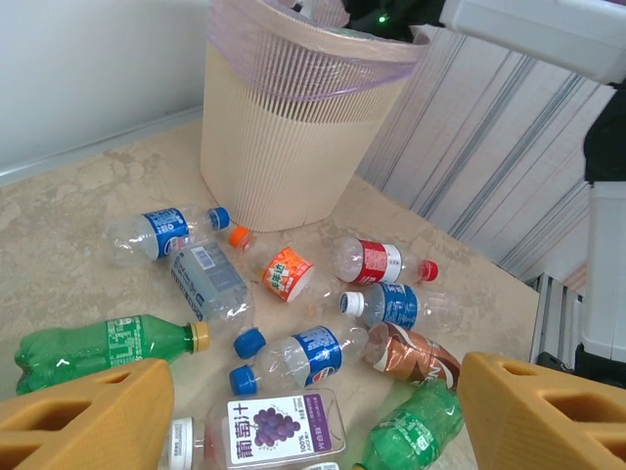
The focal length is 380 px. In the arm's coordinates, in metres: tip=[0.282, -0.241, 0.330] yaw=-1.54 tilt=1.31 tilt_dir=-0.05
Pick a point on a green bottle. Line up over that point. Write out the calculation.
Green bottle: pixel (53, 356)
Where the gripper would land: below the picture
Error right in the picture ≈ -0.150 m
Error up in the picture ≈ 0.120 m
Picture right, in the arm's axes = (cos(yaw), sin(yaw)) = (cos(-1.54), sin(-1.54)) = (0.031, -1.000)
Picture up, in the arm's axes = (-sin(yaw), cos(yaw)) = (1.000, 0.031)
Move = error right × picture right + error up × picture up = -0.150 × (0.031, -1.000) + 0.120 × (1.000, 0.031) = (0.115, 0.154) m
Goal = tip + move = (0.282, -0.241) + (0.115, 0.154) = (0.397, -0.087) m
Distance to move = √(0.115² + 0.154²) = 0.192 m
Lined up before moving (within 0.02 m)? 0.192 ≥ 0.02, so no
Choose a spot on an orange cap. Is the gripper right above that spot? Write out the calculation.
Orange cap: pixel (240, 234)
Where the gripper would land: below the picture
Error right in the picture ≈ -0.019 m
Error up in the picture ≈ 0.328 m
Picture right, in the arm's axes = (cos(yaw), sin(yaw)) = (cos(-1.54), sin(-1.54)) = (0.031, -1.000)
Picture up, in the arm's axes = (-sin(yaw), cos(yaw)) = (1.000, 0.031)
Move = error right × picture right + error up × picture up = -0.019 × (0.031, -1.000) + 0.328 × (1.000, 0.031) = (0.327, 0.029) m
Goal = tip + move = (0.282, -0.241) + (0.327, 0.029) = (0.609, -0.212) m
Distance to move = √(0.327² + 0.029²) = 0.328 m
Lined up (within 0.02 m)? 0.328 ≥ 0.02, so no
